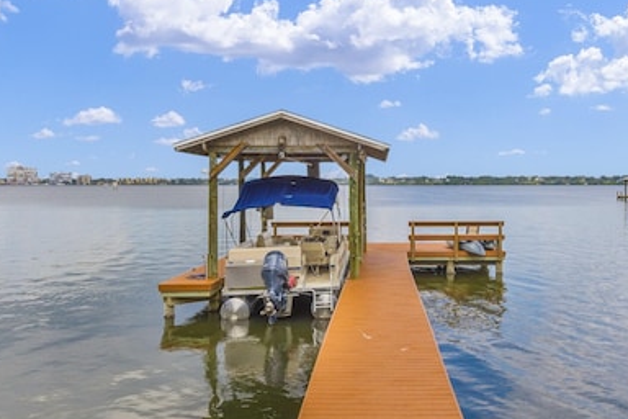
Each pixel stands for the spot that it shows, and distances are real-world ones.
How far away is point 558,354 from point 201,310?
33.5 ft

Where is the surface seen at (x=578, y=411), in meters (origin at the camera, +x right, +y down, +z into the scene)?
(4.31, 3.31, 8.91)

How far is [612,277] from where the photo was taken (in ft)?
70.2

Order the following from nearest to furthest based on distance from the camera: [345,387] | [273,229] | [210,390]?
[345,387]
[210,390]
[273,229]

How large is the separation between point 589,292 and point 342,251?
8.67m

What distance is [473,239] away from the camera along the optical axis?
72.0 feet

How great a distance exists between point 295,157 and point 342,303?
6.82m

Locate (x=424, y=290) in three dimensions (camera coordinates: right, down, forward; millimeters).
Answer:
(3903, 2866, 19795)

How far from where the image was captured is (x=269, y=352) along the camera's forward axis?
508 inches

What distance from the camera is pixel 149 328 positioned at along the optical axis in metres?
15.6

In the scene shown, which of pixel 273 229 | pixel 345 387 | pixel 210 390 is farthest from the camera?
pixel 273 229

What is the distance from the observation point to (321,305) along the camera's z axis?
15.2 meters

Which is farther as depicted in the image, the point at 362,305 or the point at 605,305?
the point at 605,305

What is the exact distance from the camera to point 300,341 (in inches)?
537

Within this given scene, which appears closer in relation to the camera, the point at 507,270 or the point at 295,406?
the point at 295,406

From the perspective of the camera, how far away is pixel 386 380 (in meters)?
8.64

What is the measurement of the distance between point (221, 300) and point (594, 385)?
1005cm

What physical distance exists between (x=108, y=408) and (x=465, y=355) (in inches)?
276

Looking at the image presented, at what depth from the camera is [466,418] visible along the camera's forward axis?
8.91 m

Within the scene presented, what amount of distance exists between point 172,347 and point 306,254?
14.1 feet

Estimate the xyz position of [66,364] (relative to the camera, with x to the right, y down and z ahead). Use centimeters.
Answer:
(-512, 325, 1272)

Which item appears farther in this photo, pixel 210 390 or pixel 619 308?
pixel 619 308

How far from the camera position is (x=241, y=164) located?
64.4 ft
